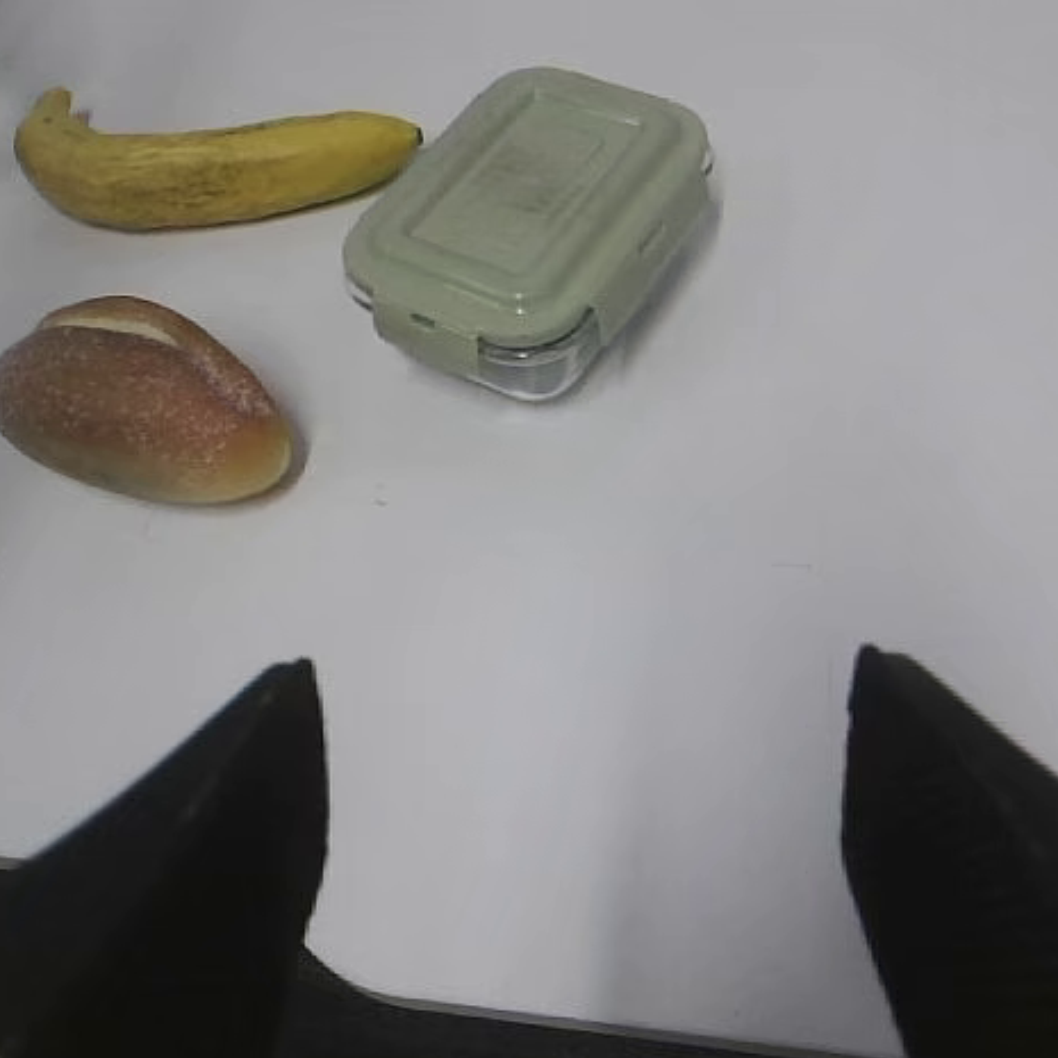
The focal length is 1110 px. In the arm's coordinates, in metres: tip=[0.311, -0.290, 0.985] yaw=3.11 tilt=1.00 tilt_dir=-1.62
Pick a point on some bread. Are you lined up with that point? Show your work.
Bread: at (121, 397)
Spot straight below the gripper: (557, 1032)
Offset right in the image ~ -0.143 m
Offset up in the image ~ 0.188 m
Image right, in the arm's axes = (cos(yaw), sin(yaw)) = (cos(3.11), sin(3.11)) = (-1.000, 0.032)
Image up, in the arm's axes = (-sin(yaw), cos(yaw)) = (-0.032, -1.000)
Move = offset right * image right + offset up * image up = -0.143 * (-1.000, 0.032) + 0.188 * (-0.032, -1.000) = (0.137, -0.193) m
New position = tip + move = (0.311, -0.290) + (0.137, -0.193) = (0.448, -0.483) m
Distance to move = sqrt(0.137**2 + (-0.193)**2) = 0.237 m
Lined up (within 0.02 m)? 0.237 >= 0.02, so no
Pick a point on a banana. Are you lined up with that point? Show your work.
Banana: at (208, 176)
Spot straight below the gripper: (557, 1032)
Offset right in the image ~ -0.148 m
Offset up in the image ~ 0.332 m
Image right, in the arm's axes = (cos(yaw), sin(yaw)) = (cos(3.11), sin(3.11)) = (-1.000, 0.032)
Image up, in the arm's axes = (-sin(yaw), cos(yaw)) = (-0.032, -1.000)
Move = offset right * image right + offset up * image up = -0.148 * (-1.000, 0.032) + 0.332 * (-0.032, -1.000) = (0.137, -0.337) m
New position = tip + move = (0.311, -0.290) + (0.137, -0.337) = (0.448, -0.627) m
Distance to move = sqrt(0.137**2 + (-0.337)**2) = 0.364 m
Lined up (within 0.02 m)? 0.364 >= 0.02, so no
